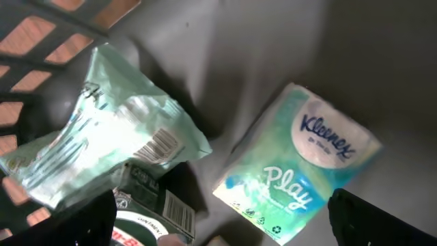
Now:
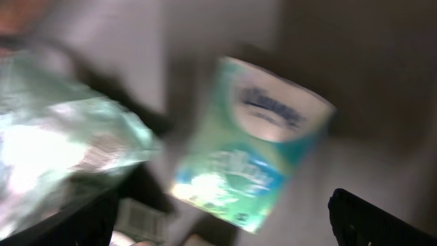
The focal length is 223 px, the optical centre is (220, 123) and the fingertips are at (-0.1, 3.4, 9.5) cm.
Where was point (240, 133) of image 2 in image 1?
[293, 154]
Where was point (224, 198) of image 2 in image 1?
[265, 209]
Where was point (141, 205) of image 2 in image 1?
[178, 199]
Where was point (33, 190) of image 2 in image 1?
[91, 167]
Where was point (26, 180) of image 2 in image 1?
[89, 157]
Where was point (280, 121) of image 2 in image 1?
[331, 149]
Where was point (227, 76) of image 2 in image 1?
[294, 102]
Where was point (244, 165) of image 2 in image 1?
[290, 182]
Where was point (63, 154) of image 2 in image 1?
[127, 141]
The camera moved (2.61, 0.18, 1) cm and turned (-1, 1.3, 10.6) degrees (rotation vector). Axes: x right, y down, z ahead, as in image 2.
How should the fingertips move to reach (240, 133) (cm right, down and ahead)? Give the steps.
In image 1: (293, 154)
Lens distortion: small
Corrected for the turn = (293, 154) rotated by (1, -1.3, -10.6) degrees = (291, 136)
Parallax in x = 291 - 240 = 51 px
Pixels from centre = 291 - 220 = 71 px
Depth = (focal length · move right - pixels from centre · move ahead) / parallax = (223 · 2.61 - 71 · 1) / 51 = (582.03 - 71) / 51 = 511.03 / 51 = 10.0 cm
Right of the camera = (x - centre x) · depth / focal length = (240 - 220) · 10.0 / 223 = 0.9 cm
Down from the camera = (y - centre y) · depth / focal length = (133 - 123) · 10.0 / 223 = 0.4 cm
Offset = (right, down, depth) - fingertips = (0.9, 0.4, 10.0) - (-0.1, 3.4, 9.5) = (1.0, -3.0, 0.5) cm
Is that point where the fingertips would close? no
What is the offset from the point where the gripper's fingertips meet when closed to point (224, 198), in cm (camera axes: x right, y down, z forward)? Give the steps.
In image 1: (265, 209)
Lens distortion: small
Corrected for the turn = (265, 209) rotated by (1, -1.3, -10.6) degrees = (274, 195)
Parallax in x = 274 - 224 = 50 px
Pixels from centre = 274 - 220 = 54 px
Depth = (focal length · move right - pixels from centre · move ahead) / parallax = (223 · 2.61 - 54 · 1) / 50 = (582.03 - 54) / 50 = 528.03 / 50 = 10.6 cm
Right of the camera = (x - centre x) · depth / focal length = (224 - 220) · 10.6 / 223 = 0.2 cm
Down from the camera = (y - centre y) · depth / focal length = (198 - 123) · 10.6 / 223 = 3.6 cm
Offset = (right, down, depth) - fingertips = (0.2, 3.6, 10.6) - (-0.1, 3.4, 9.5) = (0.3, 0.2, 1.1) cm
Is that point where the fingertips would close? maybe
